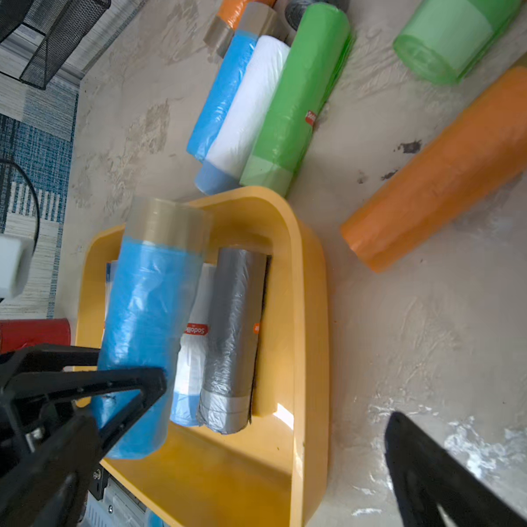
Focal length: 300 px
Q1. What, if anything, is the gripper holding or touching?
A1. The gripper appears to be holding a blue roll with a beige band at one end.

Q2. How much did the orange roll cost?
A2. The photo cannot show that.

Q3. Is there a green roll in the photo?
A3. Yes, there is.

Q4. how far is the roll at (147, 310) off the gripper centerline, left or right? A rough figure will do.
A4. Around 6 cm to the left.

